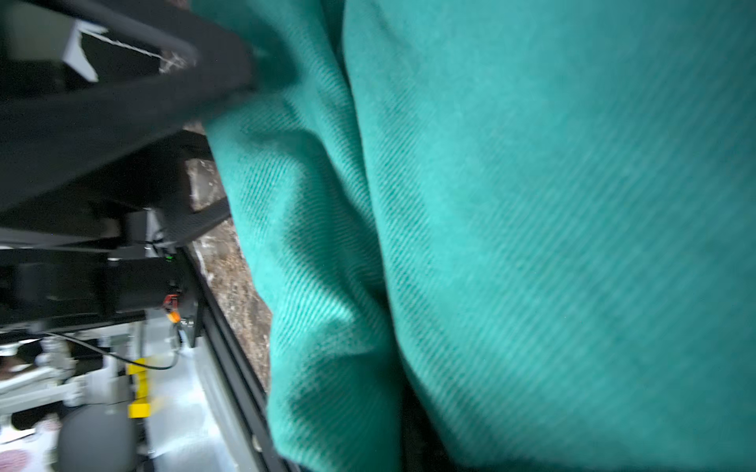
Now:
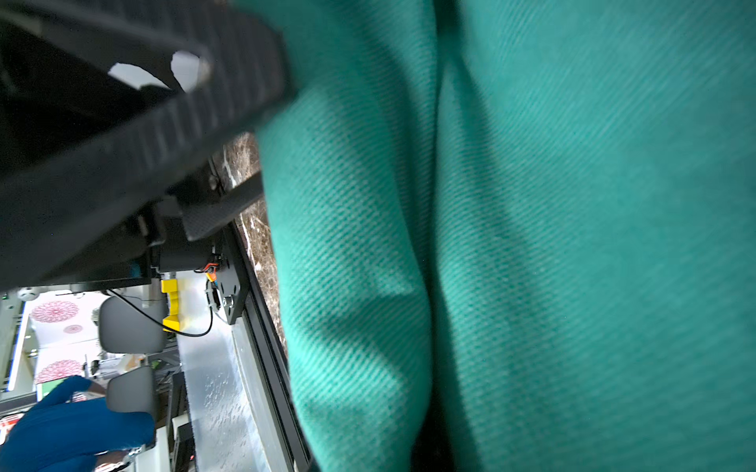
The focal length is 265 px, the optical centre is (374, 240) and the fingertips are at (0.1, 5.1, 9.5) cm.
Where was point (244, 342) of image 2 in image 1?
[205, 359]
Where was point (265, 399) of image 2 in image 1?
[230, 409]
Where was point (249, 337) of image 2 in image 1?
[211, 353]
